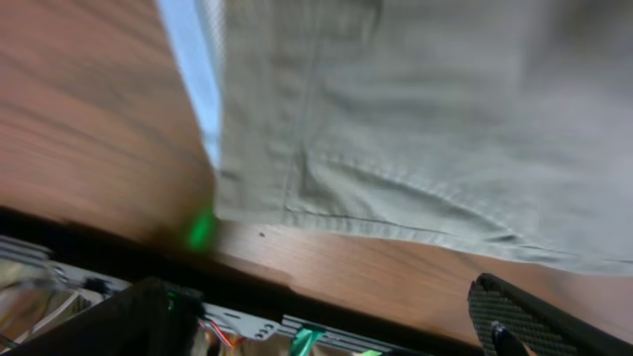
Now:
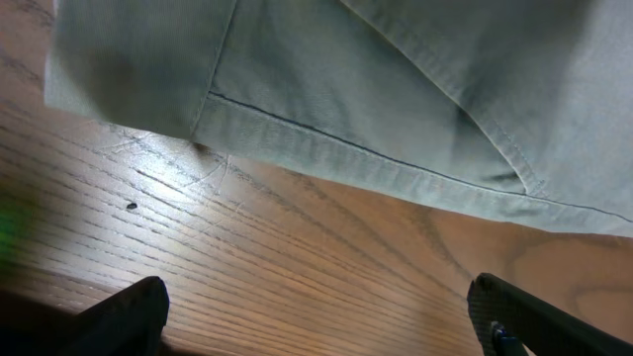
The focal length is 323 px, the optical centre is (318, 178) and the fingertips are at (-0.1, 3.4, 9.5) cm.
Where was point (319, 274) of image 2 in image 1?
[379, 271]
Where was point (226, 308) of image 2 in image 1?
[321, 279]
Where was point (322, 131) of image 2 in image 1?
[354, 217]
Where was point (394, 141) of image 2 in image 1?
[407, 219]
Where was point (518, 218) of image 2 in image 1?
[538, 261]
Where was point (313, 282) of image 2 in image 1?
[375, 275]
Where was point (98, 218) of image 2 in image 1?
[245, 237]
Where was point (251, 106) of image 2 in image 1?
[307, 212]
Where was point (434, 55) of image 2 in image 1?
[422, 182]
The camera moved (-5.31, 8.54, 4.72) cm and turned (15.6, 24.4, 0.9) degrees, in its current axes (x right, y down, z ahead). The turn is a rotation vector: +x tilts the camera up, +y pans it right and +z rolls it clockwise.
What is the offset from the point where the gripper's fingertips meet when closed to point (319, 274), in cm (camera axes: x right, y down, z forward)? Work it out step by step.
Same point in image 1: (379, 271)
Lens distortion: small
With the camera's turn undone = (379, 271) rotated by (-15.6, -24.4, -0.9) degrees = (240, 380)
Parallax in y = 380 - 274 = 106 px
Pixels from centre = 380 - 178 = 202 px
Depth = (focal length × move down - pixels from centre × move ahead) / parallax = (323 × 8.54 - 202 × 4.72) / 106 = (2758.42 - 953.44) / 106 = 1804.98 / 106 = 17.0 cm
Right of the camera = (x - centre x) × depth / focal length = (319 - 318) × 17.0 / 323 = 0.1 cm
Down from the camera = (y - centre y) × depth / focal length = (274 - 178) × 17.0 / 323 = 5.1 cm
Offset = (right, down, depth) - fingertips = (0.1, 5.1, 17.0) - (-0.1, 3.4, 9.5) = (0.2, 1.7, 7.5) cm
Between the fingers? no
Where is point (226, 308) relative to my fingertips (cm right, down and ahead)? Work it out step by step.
Same point in image 1: (321, 279)
Lens distortion: small
With the camera's turn undone = (321, 279) rotated by (-15.6, -24.4, -0.9) degrees = (166, 407)
Parallax in y = 407 - 308 = 99 px
Pixels from centre = 407 - 178 = 229 px
Depth = (focal length × move down - pixels from centre × move ahead) / parallax = (323 × 8.54 - 229 × 4.72) / 99 = (2758.42 - 1080.88) / 99 = 1677.54 / 99 = 16.9 cm
Right of the camera = (x - centre x) × depth / focal length = (226 - 318) × 16.9 / 323 = -4.8 cm
Down from the camera = (y - centre y) × depth / focal length = (308 - 178) × 16.9 / 323 = 6.8 cm
Offset = (right, down, depth) - fingertips = (-4.8, 6.8, 16.9) - (-0.1, 3.4, 9.5) = (-4.7, 3.4, 7.4) cm
Between the fingers? no
